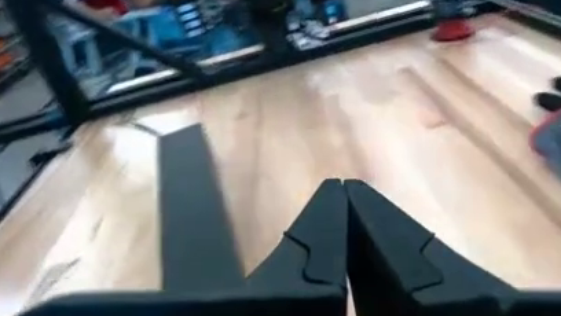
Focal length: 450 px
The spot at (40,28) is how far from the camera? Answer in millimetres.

approx. 700 millimetres

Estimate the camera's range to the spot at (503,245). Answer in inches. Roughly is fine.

approx. 12 inches

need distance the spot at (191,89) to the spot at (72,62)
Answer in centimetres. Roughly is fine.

approx. 20 centimetres

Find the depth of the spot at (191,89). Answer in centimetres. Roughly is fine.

approx. 78 centimetres

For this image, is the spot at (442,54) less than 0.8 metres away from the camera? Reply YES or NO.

YES

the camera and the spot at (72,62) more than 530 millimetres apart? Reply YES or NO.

YES

